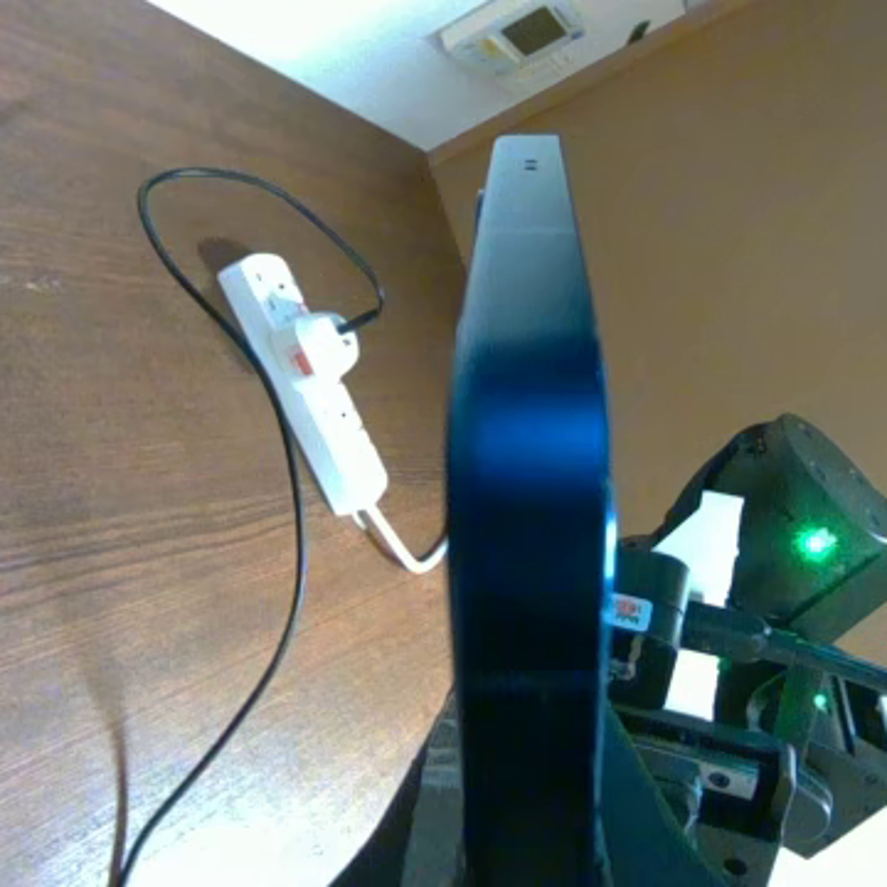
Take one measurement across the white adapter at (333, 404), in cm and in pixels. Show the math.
Actual size ≈ 20.5 cm
Endpoints: (260, 254), (379, 497)
Size in the image = √((379 − 260)² + (497 − 254)²) = 271 px
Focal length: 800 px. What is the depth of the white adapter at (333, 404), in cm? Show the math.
Depth = focal length × actual size / size in the image = 800 × 20.5 / 271 = 60.5 cm
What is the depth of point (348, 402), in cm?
63.9
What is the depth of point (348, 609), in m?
0.598
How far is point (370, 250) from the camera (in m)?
0.808
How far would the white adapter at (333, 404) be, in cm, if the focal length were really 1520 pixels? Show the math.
Depth = focal length × actual size / size in the image = 1520 × 20.5 / 271 = 115.0 cm
